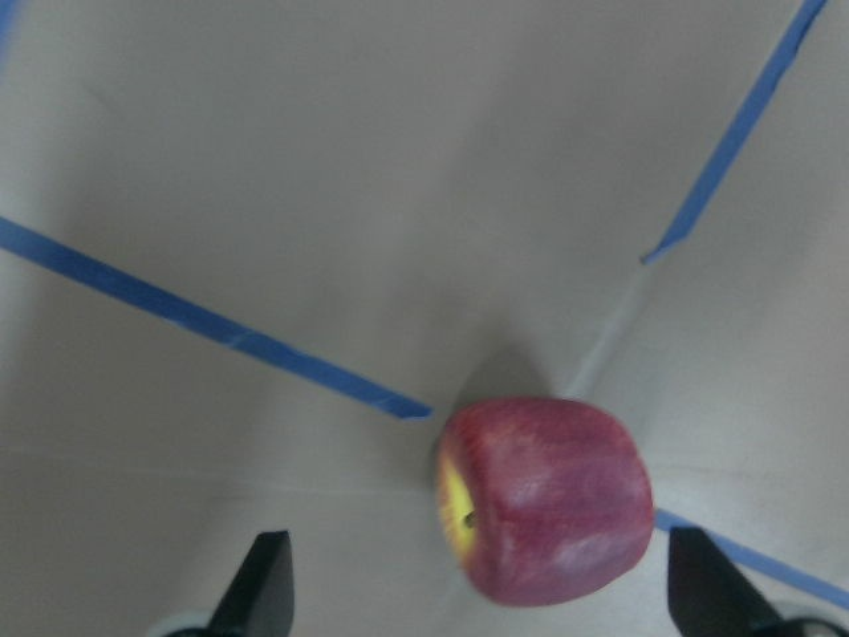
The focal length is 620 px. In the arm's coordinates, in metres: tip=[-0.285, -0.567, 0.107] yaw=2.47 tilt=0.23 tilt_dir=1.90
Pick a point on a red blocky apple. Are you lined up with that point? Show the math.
Red blocky apple: at (547, 511)
Going straight down, the gripper lands at: (412, 404)
Gap right in the image ≈ 0.036 m
Gap up in the image ≈ -0.018 m
Image right, in the arm's axes = (cos(yaw), sin(yaw)) = (cos(2.47), sin(2.47)) = (-0.783, 0.622)
Image up, in the arm's axes = (-sin(yaw), cos(yaw)) = (-0.622, -0.783)
Move = gap right · image right + gap up · image up = 0.036 · (-0.783, 0.622) + (-0.018) · (-0.622, -0.783) = (-0.017, 0.036) m
New position = tip + move = (-0.285, -0.567) + (-0.017, 0.036) = (-0.302, -0.531) m
Length of the move = √((-0.017)² + 0.036²) = 0.040 m
Lined up (within 0.02 m)? 0.040 ≥ 0.02, so no
